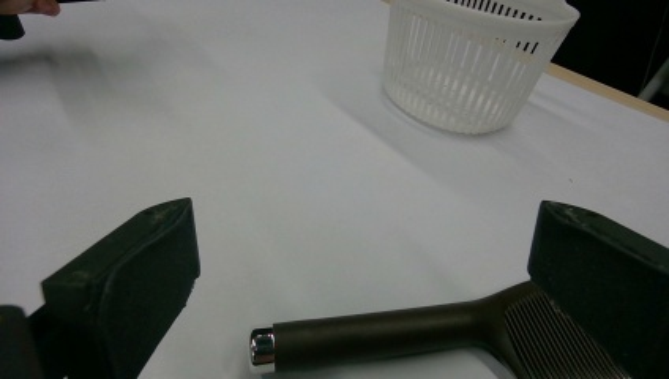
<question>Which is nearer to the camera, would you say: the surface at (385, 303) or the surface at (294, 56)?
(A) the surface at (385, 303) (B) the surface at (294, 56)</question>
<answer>(A)</answer>
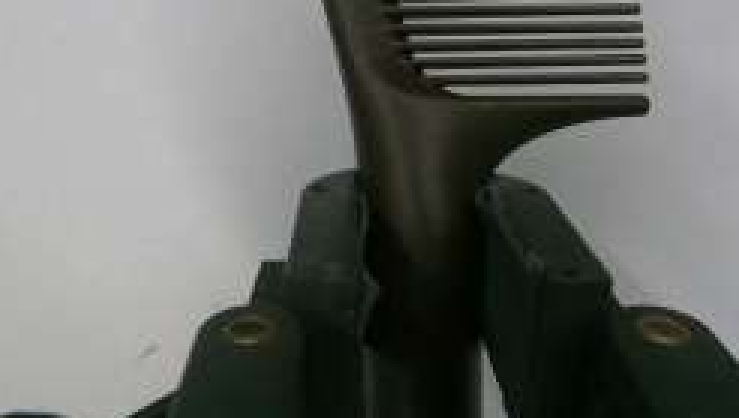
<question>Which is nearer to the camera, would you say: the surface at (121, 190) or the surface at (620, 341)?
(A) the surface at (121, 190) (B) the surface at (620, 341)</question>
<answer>(B)</answer>
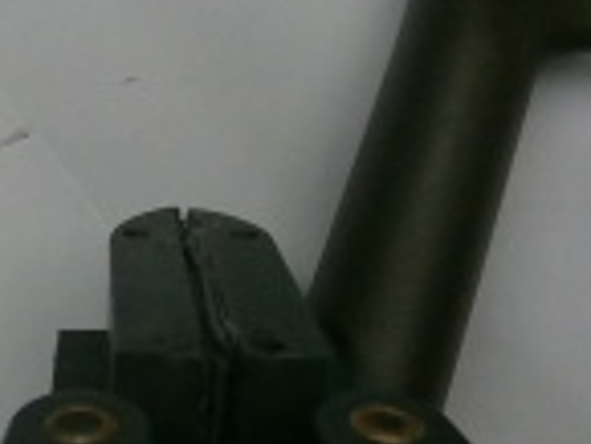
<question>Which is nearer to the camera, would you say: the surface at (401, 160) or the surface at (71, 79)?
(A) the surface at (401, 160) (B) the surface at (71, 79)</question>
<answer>(A)</answer>
